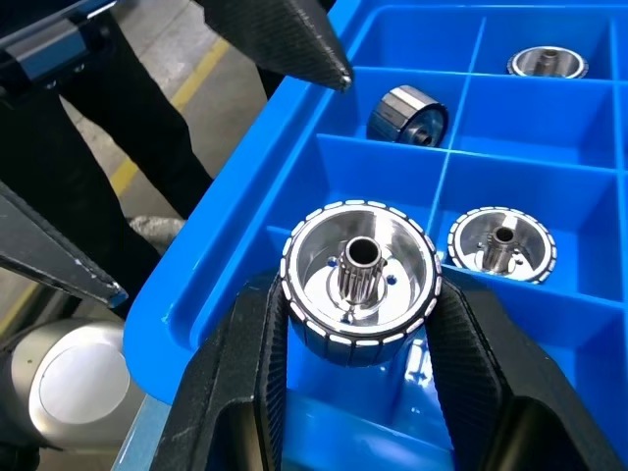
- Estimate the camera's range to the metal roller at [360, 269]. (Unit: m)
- Roughly 0.082 metres from the viewpoint.
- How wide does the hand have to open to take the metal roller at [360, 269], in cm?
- Around 3.6 centimetres across.
